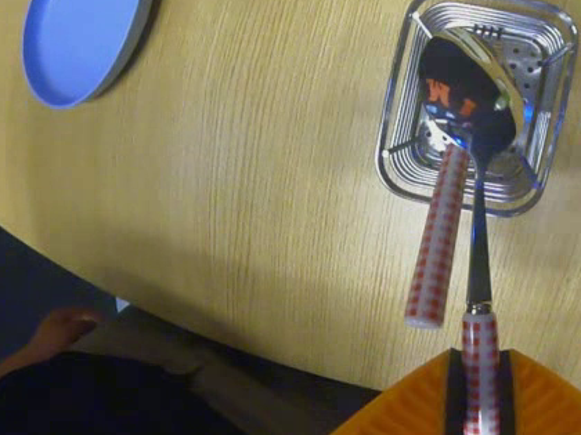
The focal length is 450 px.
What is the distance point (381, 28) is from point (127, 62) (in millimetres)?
236

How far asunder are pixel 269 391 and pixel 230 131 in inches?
9.61

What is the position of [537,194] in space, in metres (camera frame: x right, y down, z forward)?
(0.148, -0.015, 0.244)

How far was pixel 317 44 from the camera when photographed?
28.6 centimetres

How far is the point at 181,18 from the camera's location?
0.34 m

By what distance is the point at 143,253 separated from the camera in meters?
0.42

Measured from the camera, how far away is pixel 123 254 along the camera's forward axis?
1.426ft

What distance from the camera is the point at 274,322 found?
0.37 meters

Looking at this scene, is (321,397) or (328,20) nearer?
(328,20)

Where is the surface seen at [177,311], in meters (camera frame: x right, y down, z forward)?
(-0.115, 0.101, 0.423)

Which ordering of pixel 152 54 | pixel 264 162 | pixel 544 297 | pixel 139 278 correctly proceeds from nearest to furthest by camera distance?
pixel 544 297 < pixel 264 162 < pixel 152 54 < pixel 139 278

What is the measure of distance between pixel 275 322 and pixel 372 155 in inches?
7.11

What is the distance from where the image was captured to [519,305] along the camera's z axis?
0.27 meters

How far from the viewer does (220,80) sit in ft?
1.08

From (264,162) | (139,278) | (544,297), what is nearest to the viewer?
(544,297)

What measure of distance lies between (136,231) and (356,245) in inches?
8.62

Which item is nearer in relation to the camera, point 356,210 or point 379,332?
point 356,210

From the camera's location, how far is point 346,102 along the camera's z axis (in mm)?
287

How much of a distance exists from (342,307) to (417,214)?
0.10 meters

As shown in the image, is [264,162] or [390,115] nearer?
[390,115]

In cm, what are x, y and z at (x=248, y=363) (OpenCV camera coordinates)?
(-4.9, 15.2, 40.5)

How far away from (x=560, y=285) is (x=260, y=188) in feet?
0.73

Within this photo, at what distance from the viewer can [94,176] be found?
1.391 feet
